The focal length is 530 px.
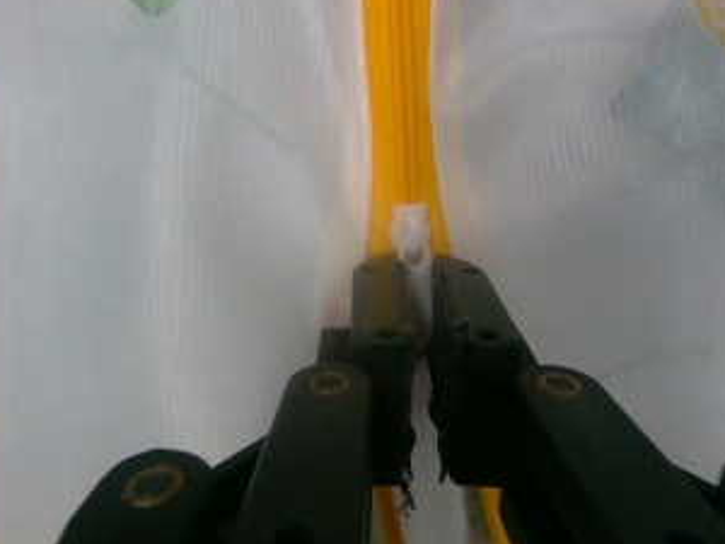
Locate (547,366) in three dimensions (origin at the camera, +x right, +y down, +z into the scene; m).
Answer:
(0.026, 0.013, 0.073)

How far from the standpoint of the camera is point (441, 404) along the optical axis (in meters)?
0.084

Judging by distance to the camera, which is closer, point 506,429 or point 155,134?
point 506,429

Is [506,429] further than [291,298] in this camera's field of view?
No

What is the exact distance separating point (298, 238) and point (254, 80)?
4.6cm

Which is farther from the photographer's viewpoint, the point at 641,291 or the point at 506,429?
the point at 641,291

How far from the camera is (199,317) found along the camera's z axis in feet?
0.420

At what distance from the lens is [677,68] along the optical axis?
11.7 cm

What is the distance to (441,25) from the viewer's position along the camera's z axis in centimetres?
10.0

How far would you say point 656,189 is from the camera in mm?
118

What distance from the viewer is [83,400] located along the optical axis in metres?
0.131

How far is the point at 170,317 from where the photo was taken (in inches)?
5.03

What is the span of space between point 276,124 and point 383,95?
0.021m

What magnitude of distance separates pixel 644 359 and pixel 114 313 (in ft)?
0.426

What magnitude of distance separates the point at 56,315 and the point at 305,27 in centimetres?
9.3

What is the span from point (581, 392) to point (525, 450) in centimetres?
1.0

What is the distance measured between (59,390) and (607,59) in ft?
0.485

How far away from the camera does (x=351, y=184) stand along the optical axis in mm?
102

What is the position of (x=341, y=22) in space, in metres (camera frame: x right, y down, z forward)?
(-0.004, -0.047, 0.100)

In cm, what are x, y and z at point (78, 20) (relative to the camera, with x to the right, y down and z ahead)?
(-6.6, -5.8, 12.2)

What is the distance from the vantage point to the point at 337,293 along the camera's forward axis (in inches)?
4.10
